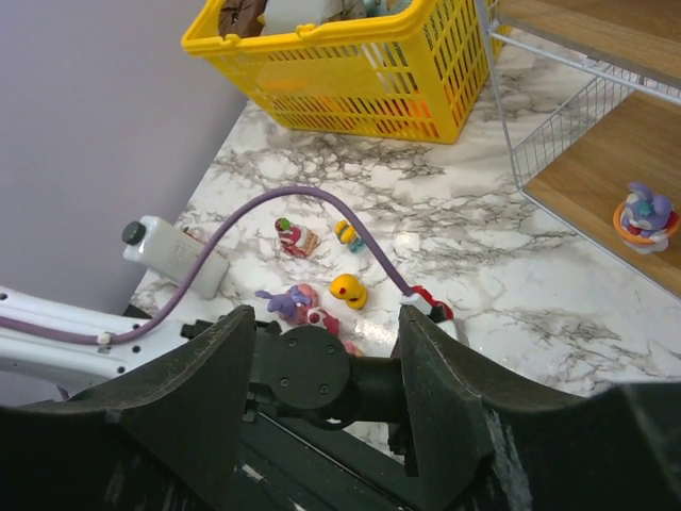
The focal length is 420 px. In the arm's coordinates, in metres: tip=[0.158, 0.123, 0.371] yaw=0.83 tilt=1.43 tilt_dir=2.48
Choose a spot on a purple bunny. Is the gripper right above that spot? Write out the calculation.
Purple bunny: pixel (646, 213)
Where the gripper would land: (504, 438)
Error right in the image ≈ 0.171 m
Error up in the image ≈ 0.163 m
Image right, in the arm's axes = (cos(yaw), sin(yaw)) = (cos(0.83), sin(0.83)) = (0.675, 0.738)
Image up, in the arm's axes = (-sin(yaw), cos(yaw)) = (-0.738, 0.675)
Move = error right · image right + error up · image up = 0.171 · (0.675, 0.738) + 0.163 · (-0.738, 0.675) = (-0.005, 0.236) m
New position = tip + move = (0.158, 0.123) + (-0.005, 0.236) = (0.153, 0.359) m
Length of the move = √((-0.005)² + 0.236²) = 0.236 m
Lined up (within 0.02 m)? 0.236 ≥ 0.02, so no
